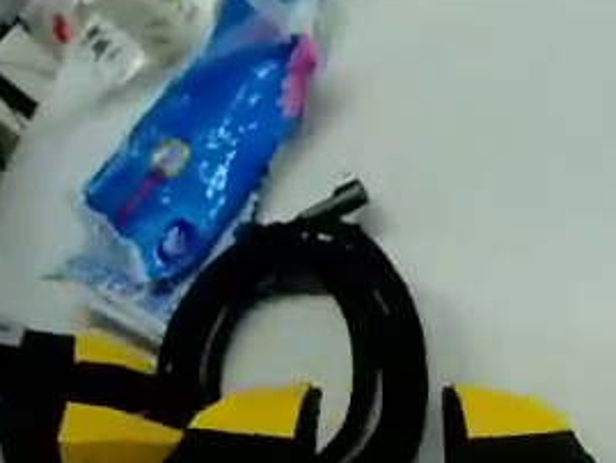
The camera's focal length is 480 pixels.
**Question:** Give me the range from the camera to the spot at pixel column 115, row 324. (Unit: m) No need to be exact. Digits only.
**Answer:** 0.24

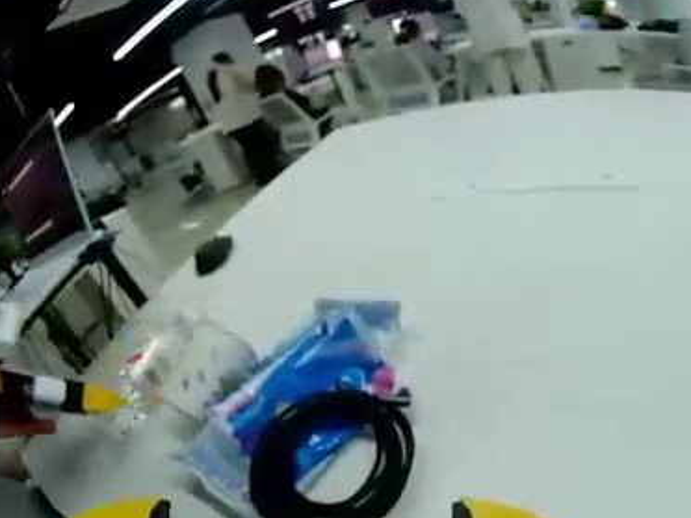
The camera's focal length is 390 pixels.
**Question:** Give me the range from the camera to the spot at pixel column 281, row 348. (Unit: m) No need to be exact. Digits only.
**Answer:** 0.36

